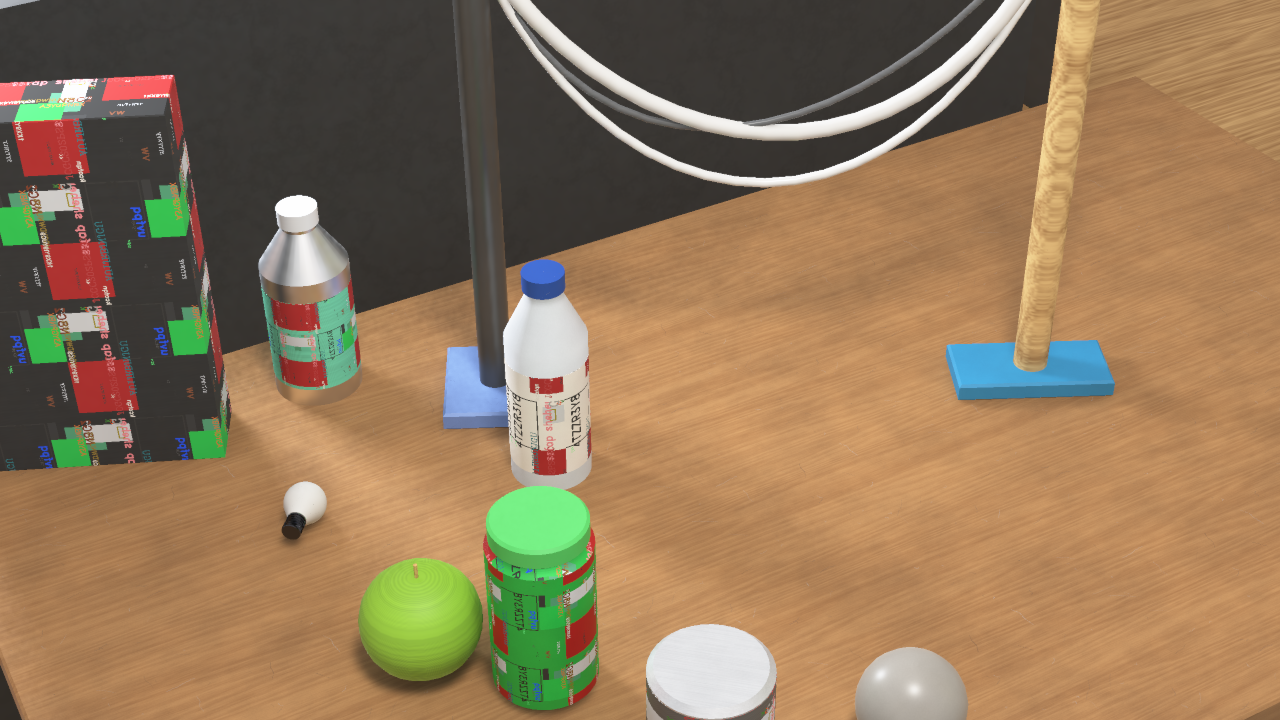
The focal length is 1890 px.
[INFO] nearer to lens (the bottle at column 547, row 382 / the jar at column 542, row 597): the jar
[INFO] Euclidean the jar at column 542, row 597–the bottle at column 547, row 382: 0.22 meters
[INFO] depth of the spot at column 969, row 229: 1.64 meters
